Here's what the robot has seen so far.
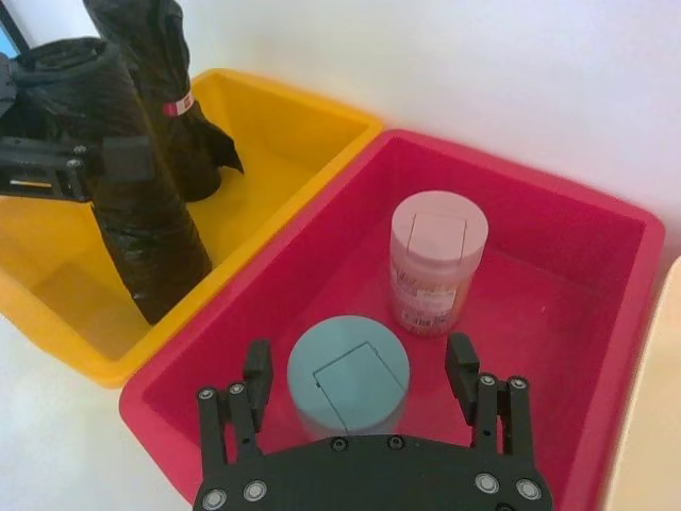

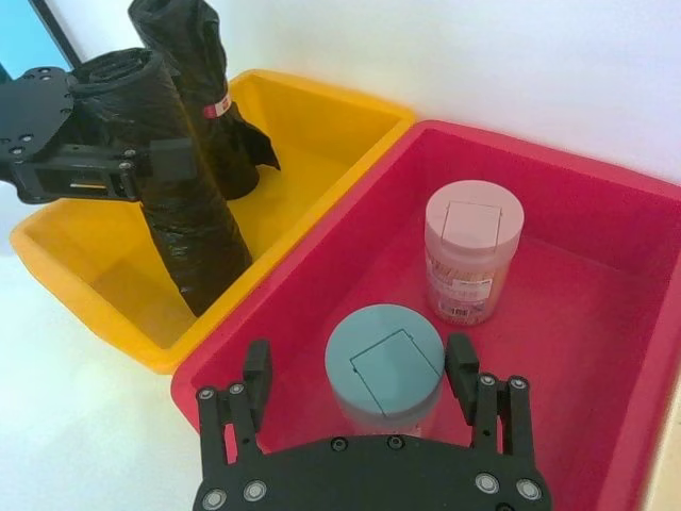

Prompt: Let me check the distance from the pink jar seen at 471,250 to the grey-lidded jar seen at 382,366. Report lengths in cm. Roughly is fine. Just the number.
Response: 8

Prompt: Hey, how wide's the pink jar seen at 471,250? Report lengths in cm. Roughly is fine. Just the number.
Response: 5

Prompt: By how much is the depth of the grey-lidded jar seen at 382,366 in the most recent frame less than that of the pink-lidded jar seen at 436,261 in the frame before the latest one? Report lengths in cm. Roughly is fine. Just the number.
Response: 4

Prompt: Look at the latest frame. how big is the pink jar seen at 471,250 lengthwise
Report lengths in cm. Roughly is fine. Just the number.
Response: 9

